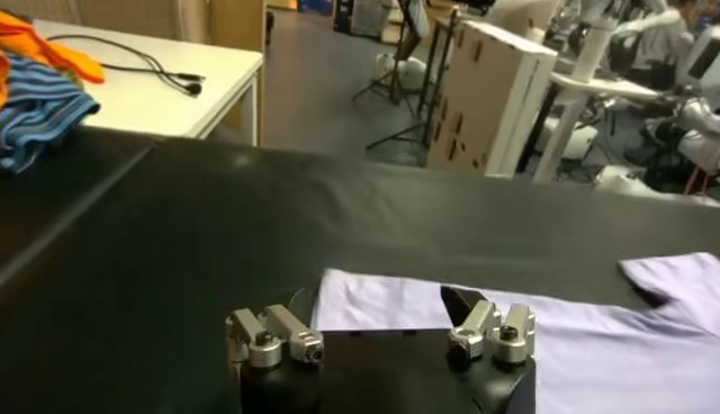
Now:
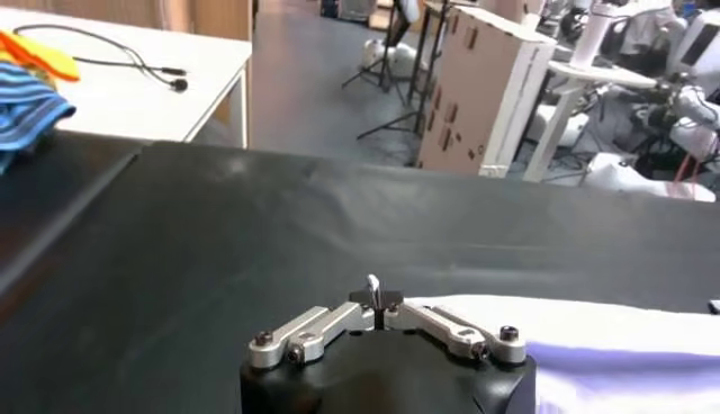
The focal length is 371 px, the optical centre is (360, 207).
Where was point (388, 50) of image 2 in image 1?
[399, 63]
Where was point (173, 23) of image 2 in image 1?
[192, 35]
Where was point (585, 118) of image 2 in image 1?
[593, 131]
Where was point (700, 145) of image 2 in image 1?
[708, 158]
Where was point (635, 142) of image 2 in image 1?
[644, 155]
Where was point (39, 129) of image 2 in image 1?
[68, 123]
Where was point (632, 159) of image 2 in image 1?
[641, 171]
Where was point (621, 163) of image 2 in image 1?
[629, 175]
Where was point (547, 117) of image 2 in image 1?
[552, 129]
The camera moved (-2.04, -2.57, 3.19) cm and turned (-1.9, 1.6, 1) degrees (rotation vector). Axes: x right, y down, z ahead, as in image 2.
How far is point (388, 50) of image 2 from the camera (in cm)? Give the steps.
Same point in image 1: (399, 63)
Lens distortion: small
With the camera's turn undone = (399, 63) rotated by (1.9, -1.6, -1) degrees = (386, 48)
Disparity in x = 386 - 388 = -2 px, too small to triangulate
Estimated depth ≈ 351.6 cm
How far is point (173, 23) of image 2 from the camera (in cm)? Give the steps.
Same point in image 1: (192, 35)
Lens distortion: small
With the camera's turn undone = (192, 35) rotated by (1.9, -1.6, -1) degrees = (173, 21)
Disparity in y = 21 - 23 = -2 px, too small to triangulate
Estimated depth ≈ 163.3 cm
